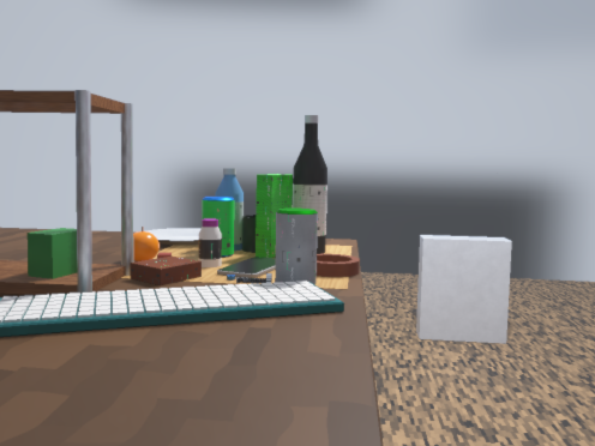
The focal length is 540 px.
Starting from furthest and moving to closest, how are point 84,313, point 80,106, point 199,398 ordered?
1. point 80,106
2. point 84,313
3. point 199,398

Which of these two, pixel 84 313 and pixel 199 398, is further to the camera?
pixel 84 313

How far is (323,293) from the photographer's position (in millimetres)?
752

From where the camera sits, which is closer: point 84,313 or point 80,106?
point 84,313

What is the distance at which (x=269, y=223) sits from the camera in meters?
1.104

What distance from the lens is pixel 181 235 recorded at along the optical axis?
1385 millimetres

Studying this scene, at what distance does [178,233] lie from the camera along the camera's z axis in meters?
1.394

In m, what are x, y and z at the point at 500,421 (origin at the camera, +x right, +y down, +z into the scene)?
(0.891, 0.870, 2.405)

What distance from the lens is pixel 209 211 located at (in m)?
1.090

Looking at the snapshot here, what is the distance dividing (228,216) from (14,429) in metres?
0.730

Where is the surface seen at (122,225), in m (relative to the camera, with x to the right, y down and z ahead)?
(-0.294, 0.005, 0.902)

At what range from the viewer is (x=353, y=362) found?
21.19 inches

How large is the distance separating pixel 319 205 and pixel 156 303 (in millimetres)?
555

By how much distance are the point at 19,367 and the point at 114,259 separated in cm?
56.9

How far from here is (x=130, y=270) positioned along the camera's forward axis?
35.91 inches

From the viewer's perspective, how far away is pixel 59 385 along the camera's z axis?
0.467 meters

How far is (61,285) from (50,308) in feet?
0.428

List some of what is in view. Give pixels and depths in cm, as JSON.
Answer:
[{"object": "box", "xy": [268, 203], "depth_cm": 110.1}, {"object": "block", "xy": [52, 253], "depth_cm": 79.3}, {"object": "keyboard", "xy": [150, 308], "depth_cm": 65.2}]
